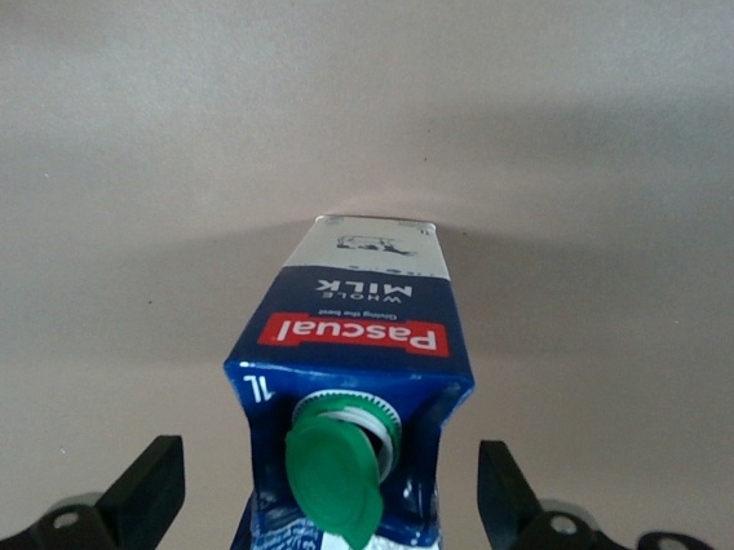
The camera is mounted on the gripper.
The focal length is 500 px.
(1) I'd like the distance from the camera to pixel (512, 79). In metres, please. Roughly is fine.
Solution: About 0.29 m.
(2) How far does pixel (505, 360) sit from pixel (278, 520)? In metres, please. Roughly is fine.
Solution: About 0.24 m.
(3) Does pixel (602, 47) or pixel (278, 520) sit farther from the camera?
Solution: Pixel (602, 47).
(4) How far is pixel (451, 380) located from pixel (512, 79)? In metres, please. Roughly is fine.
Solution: About 0.22 m.
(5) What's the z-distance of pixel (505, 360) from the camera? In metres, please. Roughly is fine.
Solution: About 0.35 m.
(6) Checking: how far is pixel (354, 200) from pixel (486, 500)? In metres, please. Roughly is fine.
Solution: About 0.21 m.
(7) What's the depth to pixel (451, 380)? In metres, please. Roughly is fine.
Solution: About 0.14 m.
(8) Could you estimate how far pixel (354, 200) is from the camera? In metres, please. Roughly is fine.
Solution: About 0.31 m.
